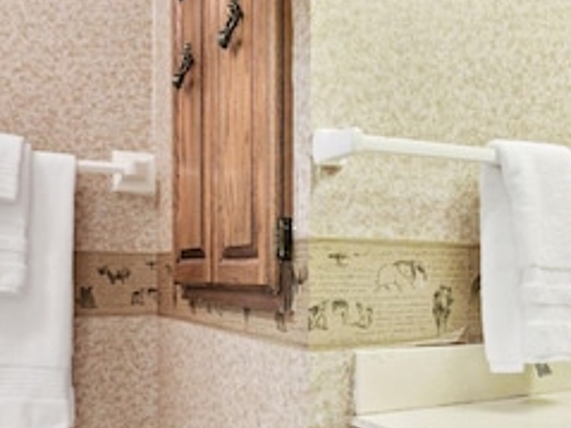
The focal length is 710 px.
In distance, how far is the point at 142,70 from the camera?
2.19m

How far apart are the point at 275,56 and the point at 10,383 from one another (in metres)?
1.13

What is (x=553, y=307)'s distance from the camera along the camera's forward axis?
1.09 meters

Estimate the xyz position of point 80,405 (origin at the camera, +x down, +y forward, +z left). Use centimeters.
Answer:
(54, 203, 56)

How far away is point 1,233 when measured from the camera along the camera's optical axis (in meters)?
1.81

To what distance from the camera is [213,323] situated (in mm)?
1609

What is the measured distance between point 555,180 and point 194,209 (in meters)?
0.89

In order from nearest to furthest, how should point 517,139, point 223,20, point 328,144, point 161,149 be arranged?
point 328,144 → point 517,139 → point 223,20 → point 161,149

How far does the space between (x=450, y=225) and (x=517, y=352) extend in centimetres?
26

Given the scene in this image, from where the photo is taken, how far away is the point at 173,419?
1.93 m

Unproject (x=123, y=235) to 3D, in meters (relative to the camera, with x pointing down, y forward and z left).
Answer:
(0.07, 2.12, 0.45)

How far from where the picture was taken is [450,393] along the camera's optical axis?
46.1 inches

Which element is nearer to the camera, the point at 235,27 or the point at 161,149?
the point at 235,27

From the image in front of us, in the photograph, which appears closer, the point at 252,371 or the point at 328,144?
the point at 328,144

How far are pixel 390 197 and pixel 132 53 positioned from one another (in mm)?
1245

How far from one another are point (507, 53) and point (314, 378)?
680 millimetres

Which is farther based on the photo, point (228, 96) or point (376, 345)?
point (228, 96)

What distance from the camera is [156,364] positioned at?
2.11 meters

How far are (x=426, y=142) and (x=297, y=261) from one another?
285 millimetres

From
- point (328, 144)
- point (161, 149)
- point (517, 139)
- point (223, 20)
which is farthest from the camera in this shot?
point (161, 149)

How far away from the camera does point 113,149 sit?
2.14 meters

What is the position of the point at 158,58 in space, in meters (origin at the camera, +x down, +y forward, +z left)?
(-0.44, 2.15, 0.35)

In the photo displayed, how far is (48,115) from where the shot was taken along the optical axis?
2081mm
